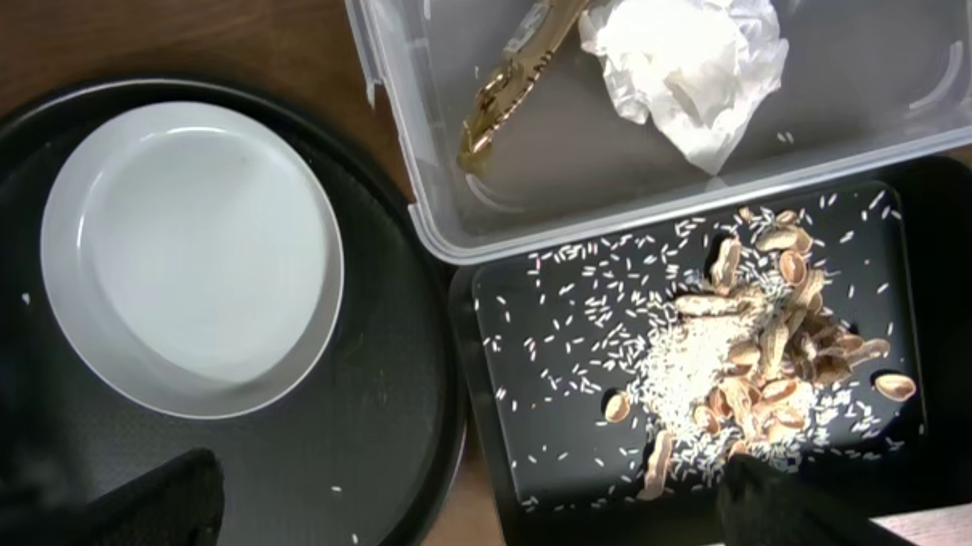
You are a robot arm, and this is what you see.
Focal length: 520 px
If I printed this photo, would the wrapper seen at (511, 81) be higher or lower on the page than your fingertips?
Higher.

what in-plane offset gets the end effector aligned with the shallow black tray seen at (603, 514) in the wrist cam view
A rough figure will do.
8 centimetres right / 20 centimetres down.

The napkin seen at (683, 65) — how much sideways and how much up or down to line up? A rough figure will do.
11 centimetres right / 7 centimetres up.

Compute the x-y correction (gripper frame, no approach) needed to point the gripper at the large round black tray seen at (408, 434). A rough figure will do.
4 centimetres left / 15 centimetres down.

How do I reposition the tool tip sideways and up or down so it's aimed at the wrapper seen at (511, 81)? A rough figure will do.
2 centimetres right / 6 centimetres up.

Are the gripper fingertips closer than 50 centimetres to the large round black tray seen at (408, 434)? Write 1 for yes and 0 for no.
1

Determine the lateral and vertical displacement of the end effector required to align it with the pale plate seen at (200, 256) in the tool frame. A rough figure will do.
17 centimetres left / 5 centimetres down.

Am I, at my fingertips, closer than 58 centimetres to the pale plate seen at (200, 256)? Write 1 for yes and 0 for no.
1

